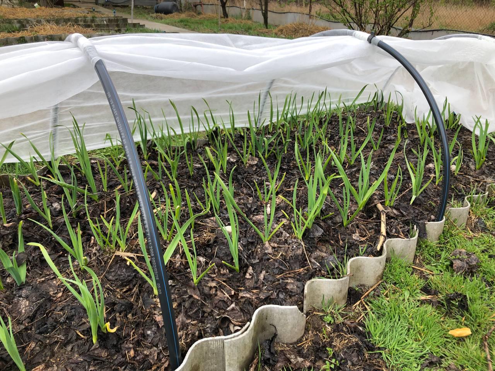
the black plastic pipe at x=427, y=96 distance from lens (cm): 191
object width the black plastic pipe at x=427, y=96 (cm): 3
